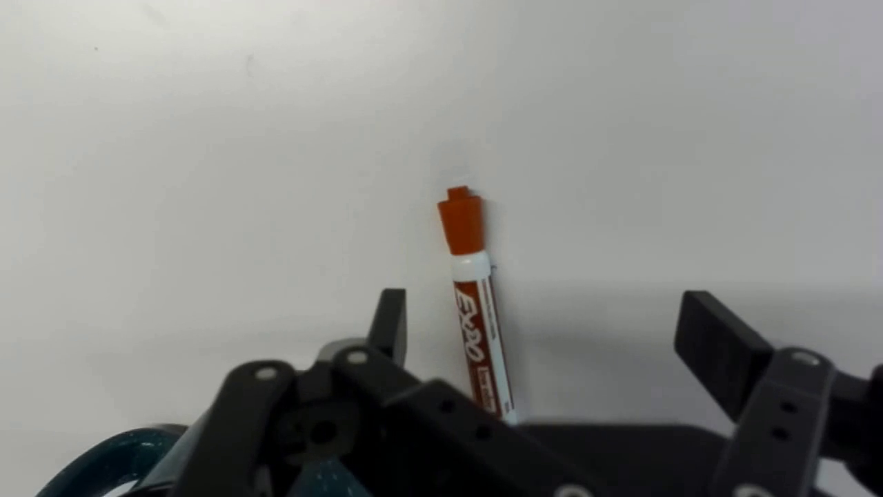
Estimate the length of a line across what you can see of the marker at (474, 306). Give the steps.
Real span ≈ 1.6 cm
Edges: (457, 309), (495, 303)
Span in pixels = sqrt((495 - 457)^2 + (309 - 303)^2) = 38 px
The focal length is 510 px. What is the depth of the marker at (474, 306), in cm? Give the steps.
Distance = focal length * real span / span in pixels = 510 * 1.6 / 38 = 21.5 cm
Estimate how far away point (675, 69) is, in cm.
21.4
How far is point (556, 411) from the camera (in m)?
0.248
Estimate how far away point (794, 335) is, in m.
0.238
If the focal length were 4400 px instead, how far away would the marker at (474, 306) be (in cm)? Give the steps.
Distance = focal length * real span / span in pixels = 4400 * 1.6 / 38 = 185.3 cm
